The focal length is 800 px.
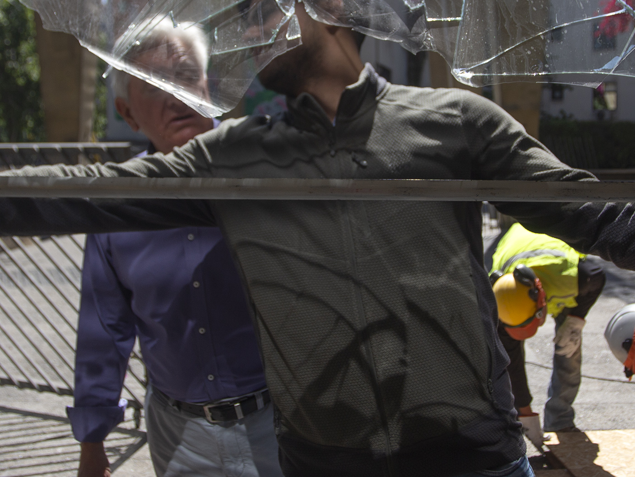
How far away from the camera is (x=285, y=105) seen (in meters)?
1.52

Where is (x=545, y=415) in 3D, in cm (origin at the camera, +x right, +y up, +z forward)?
(120, -93, 414)

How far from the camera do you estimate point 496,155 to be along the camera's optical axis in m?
1.45

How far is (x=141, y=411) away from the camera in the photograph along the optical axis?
185 inches

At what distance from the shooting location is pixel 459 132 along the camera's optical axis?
1.45 metres

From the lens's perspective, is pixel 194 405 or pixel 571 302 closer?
pixel 194 405

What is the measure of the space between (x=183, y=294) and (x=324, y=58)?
0.78m

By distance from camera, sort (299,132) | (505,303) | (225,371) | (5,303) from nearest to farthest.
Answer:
(299,132)
(225,371)
(505,303)
(5,303)

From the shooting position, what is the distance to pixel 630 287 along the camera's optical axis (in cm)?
729

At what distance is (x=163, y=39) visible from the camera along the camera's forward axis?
1.62 meters

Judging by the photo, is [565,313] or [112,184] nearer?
[112,184]

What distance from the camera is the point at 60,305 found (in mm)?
6733

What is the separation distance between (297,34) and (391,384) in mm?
667

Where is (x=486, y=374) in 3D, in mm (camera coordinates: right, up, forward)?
(298, -238, 1388)

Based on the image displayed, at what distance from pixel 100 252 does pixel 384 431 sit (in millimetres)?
1099

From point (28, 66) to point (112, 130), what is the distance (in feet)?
40.7

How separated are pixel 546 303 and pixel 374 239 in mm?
2671

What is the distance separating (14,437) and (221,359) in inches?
132

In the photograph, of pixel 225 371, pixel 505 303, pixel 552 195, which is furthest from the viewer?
pixel 505 303

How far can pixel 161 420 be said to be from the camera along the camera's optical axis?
2.09 metres

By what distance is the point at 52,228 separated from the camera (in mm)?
1599

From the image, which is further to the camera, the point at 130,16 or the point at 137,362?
the point at 137,362

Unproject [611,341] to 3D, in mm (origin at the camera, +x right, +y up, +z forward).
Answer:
(1186, -413, 3171)
